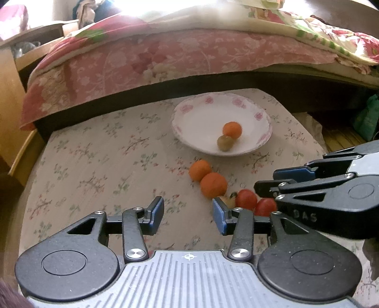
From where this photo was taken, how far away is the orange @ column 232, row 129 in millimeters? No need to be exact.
283 millimeters.

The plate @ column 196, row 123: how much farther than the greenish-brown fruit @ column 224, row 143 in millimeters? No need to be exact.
61 millimeters.

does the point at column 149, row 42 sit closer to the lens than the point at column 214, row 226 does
No.

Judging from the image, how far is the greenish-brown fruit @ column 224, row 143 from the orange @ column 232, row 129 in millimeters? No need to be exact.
29 millimeters.

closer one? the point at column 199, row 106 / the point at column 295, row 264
The point at column 295, row 264.

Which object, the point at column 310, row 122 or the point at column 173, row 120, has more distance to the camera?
The point at column 310, row 122.

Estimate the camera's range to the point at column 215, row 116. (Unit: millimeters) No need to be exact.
349 millimeters.

